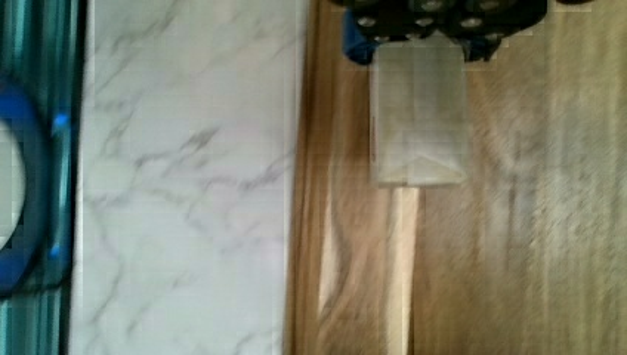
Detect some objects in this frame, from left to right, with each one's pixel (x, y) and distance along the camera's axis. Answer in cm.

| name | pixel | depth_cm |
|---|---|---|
| teal plastic container | [42, 42] | 41.3 |
| wooden cutting board | [528, 255] | 29.8 |

